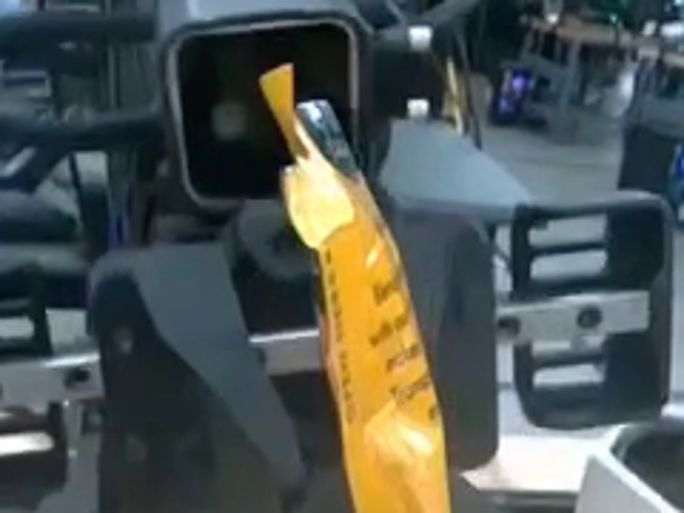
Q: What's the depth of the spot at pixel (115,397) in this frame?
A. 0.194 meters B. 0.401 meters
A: A
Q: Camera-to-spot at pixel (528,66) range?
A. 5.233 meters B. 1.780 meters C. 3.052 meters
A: A
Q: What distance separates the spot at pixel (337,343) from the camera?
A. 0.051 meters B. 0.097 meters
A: B
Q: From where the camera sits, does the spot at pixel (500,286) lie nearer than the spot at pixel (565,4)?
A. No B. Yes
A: B
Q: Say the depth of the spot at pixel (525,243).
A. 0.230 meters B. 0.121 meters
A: A
